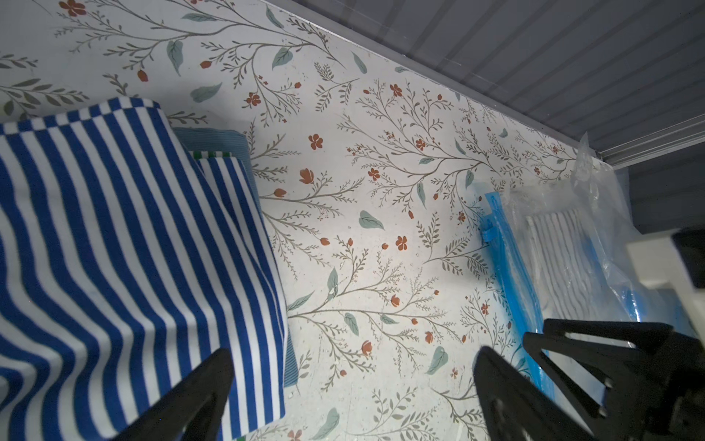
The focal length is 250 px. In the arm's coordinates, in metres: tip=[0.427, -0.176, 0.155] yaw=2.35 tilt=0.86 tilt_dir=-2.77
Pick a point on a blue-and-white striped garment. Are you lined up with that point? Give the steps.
Blue-and-white striped garment: at (140, 279)
Spot straight below the gripper: (286, 328)
Error right in the picture ≈ -0.092 m
Error up in the picture ≈ 0.032 m
Picture right, in the arm's axes = (cos(yaw), sin(yaw)) = (cos(2.35), sin(2.35)) = (-0.703, 0.711)
Picture up, in the arm's axes = (-sin(yaw), cos(yaw)) = (-0.711, -0.703)
Move = error right * picture right + error up * picture up = -0.092 * (-0.703, 0.711) + 0.032 * (-0.711, -0.703) = (0.042, -0.088) m
Goal = tip + move = (0.427, -0.176) + (0.042, -0.088) = (0.469, -0.264) m
Length of the move = sqrt(0.042^2 + (-0.088)^2) = 0.098 m
Lined up (within 0.02 m)? 0.098 >= 0.02, so no
